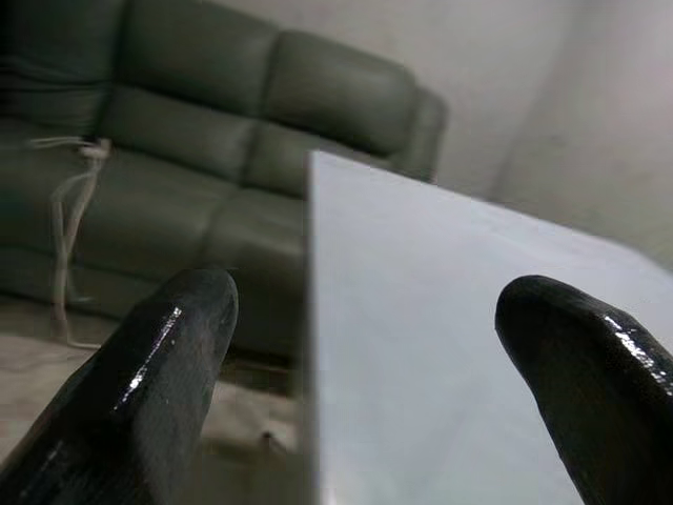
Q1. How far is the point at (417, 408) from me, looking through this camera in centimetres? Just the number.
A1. 25.1

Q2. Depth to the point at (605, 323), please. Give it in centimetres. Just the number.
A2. 7.2

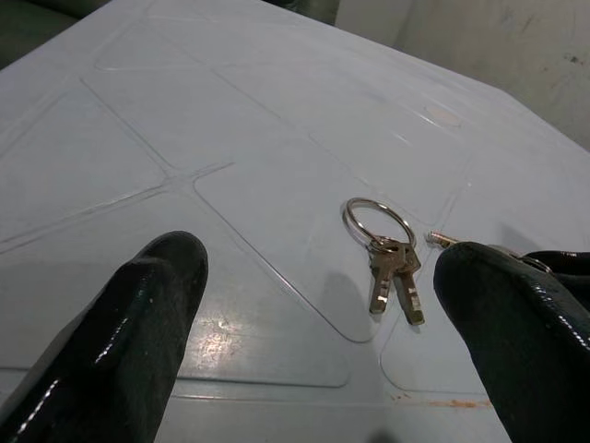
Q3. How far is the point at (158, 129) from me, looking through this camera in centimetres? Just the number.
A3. 20.1

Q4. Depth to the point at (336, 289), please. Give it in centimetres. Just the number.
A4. 15.3

